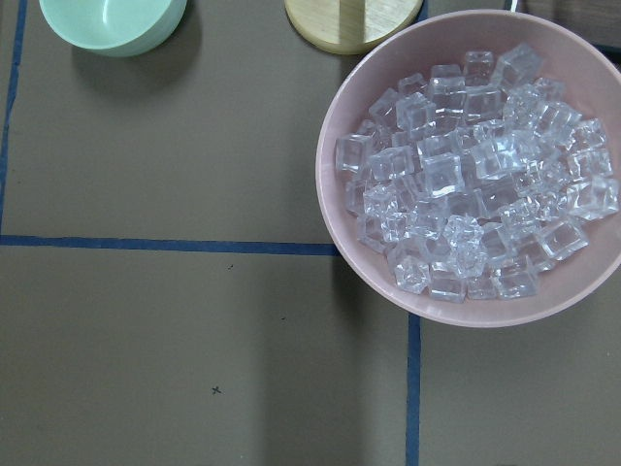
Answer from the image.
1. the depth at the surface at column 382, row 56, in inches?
12 in
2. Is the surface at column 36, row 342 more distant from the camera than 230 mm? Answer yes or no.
yes
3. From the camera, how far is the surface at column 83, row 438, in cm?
40 cm
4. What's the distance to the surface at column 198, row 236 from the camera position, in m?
0.41 m
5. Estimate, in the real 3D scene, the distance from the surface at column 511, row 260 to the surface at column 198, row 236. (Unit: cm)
26 cm
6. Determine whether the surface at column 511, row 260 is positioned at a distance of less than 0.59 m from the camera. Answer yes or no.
yes
